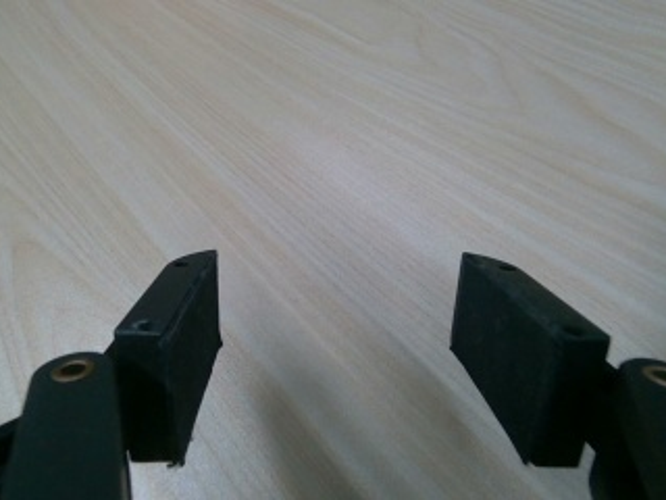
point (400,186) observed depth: 0.153 m
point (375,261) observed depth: 0.138 m
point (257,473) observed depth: 0.108 m
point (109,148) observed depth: 0.173 m
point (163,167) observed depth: 0.165 m
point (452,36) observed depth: 0.195 m
